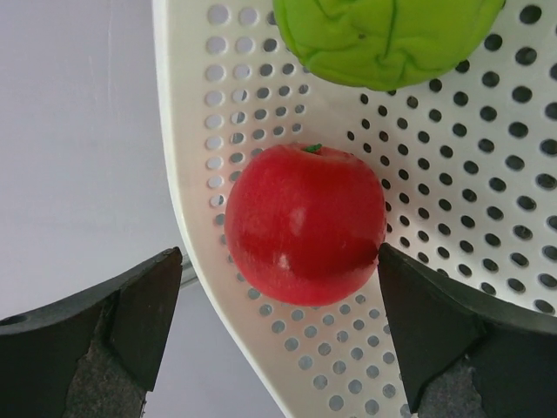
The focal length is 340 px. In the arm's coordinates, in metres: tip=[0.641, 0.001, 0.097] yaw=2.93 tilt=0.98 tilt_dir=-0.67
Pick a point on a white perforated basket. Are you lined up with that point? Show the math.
White perforated basket: pixel (461, 145)
Spot straight below the gripper: (279, 253)
Gap right in the picture ≈ 0.036 m
Gap up in the picture ≈ 0.043 m
Picture right, in the arm's axes = (cos(yaw), sin(yaw)) = (cos(2.93), sin(2.93)) = (-0.978, 0.210)
Picture up, in the arm's axes = (-sin(yaw), cos(yaw)) = (-0.210, -0.978)
Move = gap right × picture right + gap up × picture up = 0.036 × (-0.978, 0.210) + 0.043 × (-0.210, -0.978) = (-0.044, -0.034) m
Target = tip + move = (0.641, 0.001) + (-0.044, -0.034) = (0.597, -0.033) m
Distance to move = √((-0.044)² + (-0.034)²) = 0.056 m
Lined up (within 0.02 m)? 0.056 ≥ 0.02, so no
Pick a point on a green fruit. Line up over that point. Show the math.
Green fruit: pixel (384, 45)
Spot straight below the gripper: (279, 253)
Gap right in the picture ≈ 0.036 m
Gap up in the picture ≈ 0.082 m
Picture right, in the arm's axes = (cos(yaw), sin(yaw)) = (cos(2.93), sin(2.93)) = (-0.978, 0.210)
Picture up, in the arm's axes = (-sin(yaw), cos(yaw)) = (-0.210, -0.978)
Move = gap right × picture right + gap up × picture up = 0.036 × (-0.978, 0.210) + 0.082 × (-0.210, -0.978) = (-0.052, -0.073) m
Target = tip + move = (0.641, 0.001) + (-0.052, -0.073) = (0.589, -0.072) m
Distance to move = √((-0.052)² + (-0.073)²) = 0.090 m
Lined up already (within 0.02 m)? 0.090 ≥ 0.02, so no
